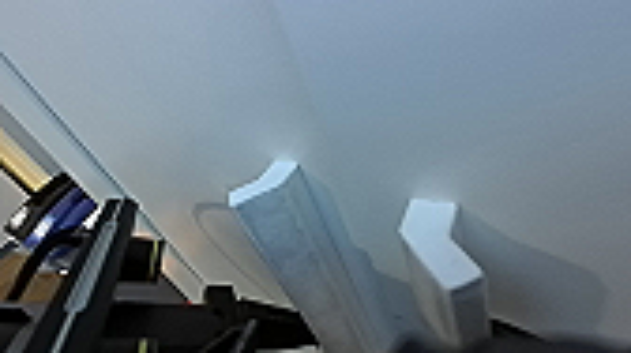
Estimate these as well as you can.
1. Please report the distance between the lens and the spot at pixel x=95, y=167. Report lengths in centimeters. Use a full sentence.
The z-distance from the camera to the spot at pixel x=95, y=167 is 31.9 centimeters.
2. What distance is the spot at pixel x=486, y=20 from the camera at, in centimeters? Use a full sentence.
The distance from the camera to the spot at pixel x=486, y=20 is 6.9 centimeters.
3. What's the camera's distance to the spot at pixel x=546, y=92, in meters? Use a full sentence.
Along the camera's viewing axis, the spot at pixel x=546, y=92 is 0.071 meters out.
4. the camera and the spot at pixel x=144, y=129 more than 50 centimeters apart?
nope
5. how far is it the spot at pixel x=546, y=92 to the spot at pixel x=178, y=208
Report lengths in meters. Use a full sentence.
The vector from the spot at pixel x=546, y=92 to the spot at pixel x=178, y=208 has a length of 0.260 meters.
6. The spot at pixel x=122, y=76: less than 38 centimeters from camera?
yep
